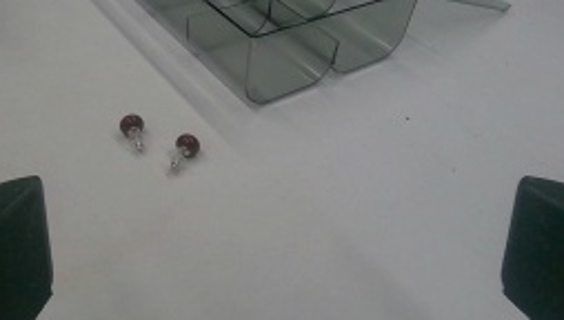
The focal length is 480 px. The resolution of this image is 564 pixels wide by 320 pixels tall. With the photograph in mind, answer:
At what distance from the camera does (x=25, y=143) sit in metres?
0.214

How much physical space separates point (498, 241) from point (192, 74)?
6.92 inches

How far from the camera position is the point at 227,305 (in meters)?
0.173

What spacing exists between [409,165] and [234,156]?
8.6 centimetres

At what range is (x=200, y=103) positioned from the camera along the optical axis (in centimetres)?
25.6

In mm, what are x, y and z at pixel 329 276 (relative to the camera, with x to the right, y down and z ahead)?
(18, 45, 190)

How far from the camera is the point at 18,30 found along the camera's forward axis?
0.931 feet

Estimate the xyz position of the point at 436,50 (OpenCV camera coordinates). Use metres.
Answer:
(0.100, -0.073, 0.333)

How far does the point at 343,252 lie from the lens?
0.200 metres

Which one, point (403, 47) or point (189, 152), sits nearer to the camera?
point (189, 152)

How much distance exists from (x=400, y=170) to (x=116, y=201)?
0.135 m

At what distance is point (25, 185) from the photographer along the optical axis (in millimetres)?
76

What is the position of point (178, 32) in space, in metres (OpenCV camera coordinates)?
(-0.063, -0.078, 0.289)

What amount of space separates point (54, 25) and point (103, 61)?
53 mm

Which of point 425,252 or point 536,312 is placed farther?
point 425,252

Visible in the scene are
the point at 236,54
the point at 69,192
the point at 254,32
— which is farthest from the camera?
the point at 254,32

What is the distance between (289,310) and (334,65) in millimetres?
154

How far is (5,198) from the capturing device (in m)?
0.071

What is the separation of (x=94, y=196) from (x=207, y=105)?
8.3 centimetres

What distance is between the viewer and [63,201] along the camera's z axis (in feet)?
0.636

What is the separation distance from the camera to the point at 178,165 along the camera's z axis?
0.722 ft

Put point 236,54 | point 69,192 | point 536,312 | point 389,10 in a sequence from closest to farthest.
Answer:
1. point 536,312
2. point 69,192
3. point 236,54
4. point 389,10

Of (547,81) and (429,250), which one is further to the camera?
(547,81)
